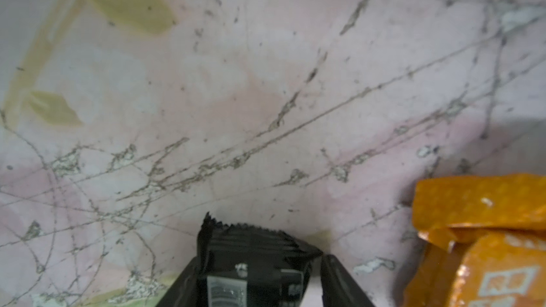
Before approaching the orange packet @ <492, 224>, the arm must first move 0.073 m to the right and 0.036 m up.
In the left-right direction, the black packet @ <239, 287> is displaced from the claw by 0.009 m to the left.
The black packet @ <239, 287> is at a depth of 0.075 m.
